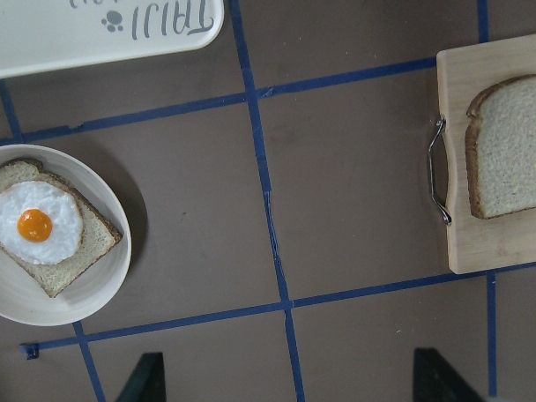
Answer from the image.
Laying a cloth over one half of the frame, right or left, which half leaves the bread at pixel (502, 130) covered?
a. left
b. right
Answer: b
Placing a thin print of this photo face down on a lightbox and looking down through the paper, which side would the plate at pixel (2, 286) appear on: right or left?
a. right
b. left
Answer: a
